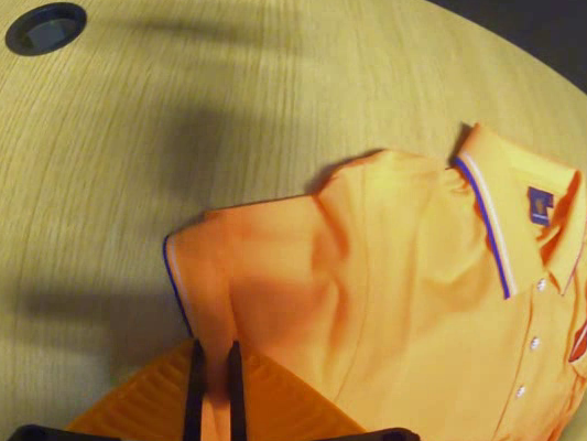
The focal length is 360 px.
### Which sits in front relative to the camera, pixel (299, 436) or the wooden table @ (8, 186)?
pixel (299, 436)

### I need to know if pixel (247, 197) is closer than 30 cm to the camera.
Yep

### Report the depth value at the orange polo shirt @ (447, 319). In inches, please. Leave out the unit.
7.5

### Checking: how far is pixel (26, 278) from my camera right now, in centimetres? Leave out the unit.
12.2

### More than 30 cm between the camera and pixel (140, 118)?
Nope

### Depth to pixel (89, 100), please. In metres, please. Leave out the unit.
0.144

